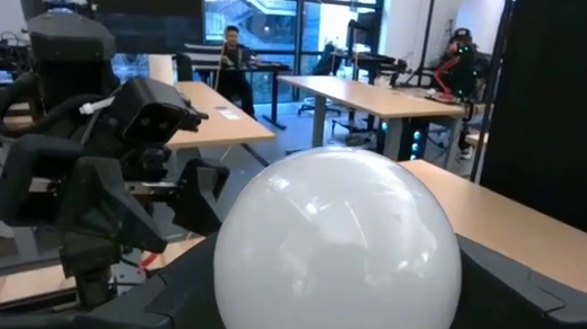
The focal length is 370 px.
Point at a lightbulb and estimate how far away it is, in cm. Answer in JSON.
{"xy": [338, 263], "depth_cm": 7.3}
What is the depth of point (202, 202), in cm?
32.8
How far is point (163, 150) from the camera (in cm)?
32.8
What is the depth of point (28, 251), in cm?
210.6
